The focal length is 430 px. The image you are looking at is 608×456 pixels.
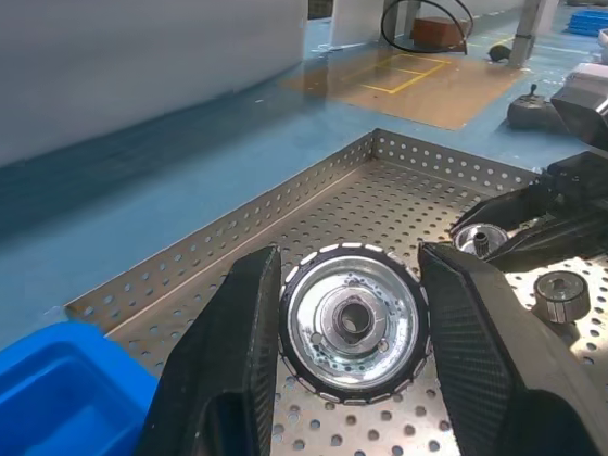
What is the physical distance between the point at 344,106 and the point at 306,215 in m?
0.330

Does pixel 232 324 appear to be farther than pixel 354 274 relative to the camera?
No

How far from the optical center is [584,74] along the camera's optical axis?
9.80 inches

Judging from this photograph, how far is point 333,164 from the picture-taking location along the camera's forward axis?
0.464 metres

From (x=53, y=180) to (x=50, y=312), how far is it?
0.220 m

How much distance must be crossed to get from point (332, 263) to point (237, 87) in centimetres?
70.2

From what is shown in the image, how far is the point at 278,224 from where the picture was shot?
1.336ft

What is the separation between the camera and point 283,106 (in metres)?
0.681

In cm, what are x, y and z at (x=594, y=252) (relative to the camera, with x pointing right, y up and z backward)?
(19.0, -1.6, -27.2)

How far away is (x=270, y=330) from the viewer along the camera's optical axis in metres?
0.084

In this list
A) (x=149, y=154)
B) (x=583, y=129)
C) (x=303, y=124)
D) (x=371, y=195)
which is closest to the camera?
(x=583, y=129)

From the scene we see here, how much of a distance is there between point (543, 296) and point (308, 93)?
0.546 meters

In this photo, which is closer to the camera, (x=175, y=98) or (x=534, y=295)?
(x=534, y=295)

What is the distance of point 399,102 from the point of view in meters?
0.705

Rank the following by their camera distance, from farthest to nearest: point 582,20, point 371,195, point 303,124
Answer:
1. point 582,20
2. point 303,124
3. point 371,195

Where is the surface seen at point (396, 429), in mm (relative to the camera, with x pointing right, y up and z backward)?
(53, -115, -241)

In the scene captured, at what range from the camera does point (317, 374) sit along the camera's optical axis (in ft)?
0.314

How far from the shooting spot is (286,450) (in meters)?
0.230

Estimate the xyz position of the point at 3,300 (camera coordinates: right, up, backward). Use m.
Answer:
(-0.226, -0.055, -0.313)

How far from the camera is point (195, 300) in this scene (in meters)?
0.322

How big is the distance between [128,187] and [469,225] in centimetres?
34.8

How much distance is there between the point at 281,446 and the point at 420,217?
0.262 m

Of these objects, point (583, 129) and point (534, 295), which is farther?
point (534, 295)
